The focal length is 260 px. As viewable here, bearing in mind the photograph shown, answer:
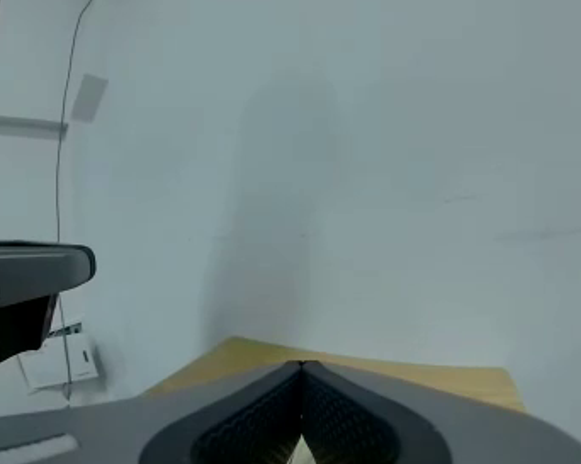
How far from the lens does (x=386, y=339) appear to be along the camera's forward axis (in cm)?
44.8

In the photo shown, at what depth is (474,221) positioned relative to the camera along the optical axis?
36.4cm

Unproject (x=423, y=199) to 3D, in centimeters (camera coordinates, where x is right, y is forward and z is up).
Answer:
(22.4, 39.9, 5.6)

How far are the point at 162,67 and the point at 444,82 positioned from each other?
769 millimetres

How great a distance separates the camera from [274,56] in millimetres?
497

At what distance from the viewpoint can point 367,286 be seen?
45.9 centimetres

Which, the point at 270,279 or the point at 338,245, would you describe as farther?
the point at 270,279

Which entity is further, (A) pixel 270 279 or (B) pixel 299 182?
(A) pixel 270 279

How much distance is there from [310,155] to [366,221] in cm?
16.8

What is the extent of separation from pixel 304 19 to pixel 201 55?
0.30 metres

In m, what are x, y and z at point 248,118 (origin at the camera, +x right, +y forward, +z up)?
(-0.094, 0.542, 0.253)

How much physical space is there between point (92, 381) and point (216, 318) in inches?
36.22

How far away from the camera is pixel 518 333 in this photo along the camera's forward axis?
335 mm

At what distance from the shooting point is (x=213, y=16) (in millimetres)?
564

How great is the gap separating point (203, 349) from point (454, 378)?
637 mm

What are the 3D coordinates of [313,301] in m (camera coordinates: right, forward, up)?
(0.047, 0.515, -0.144)

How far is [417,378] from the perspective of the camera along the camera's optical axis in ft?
1.22

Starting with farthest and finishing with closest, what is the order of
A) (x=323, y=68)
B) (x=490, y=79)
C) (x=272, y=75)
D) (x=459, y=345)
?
(x=272, y=75)
(x=323, y=68)
(x=459, y=345)
(x=490, y=79)

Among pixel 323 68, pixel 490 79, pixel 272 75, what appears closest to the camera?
pixel 490 79

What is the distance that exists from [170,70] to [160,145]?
0.746ft

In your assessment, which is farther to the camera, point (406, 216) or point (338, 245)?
point (338, 245)

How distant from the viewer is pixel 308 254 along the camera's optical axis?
1.672 feet

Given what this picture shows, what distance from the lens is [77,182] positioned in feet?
3.17
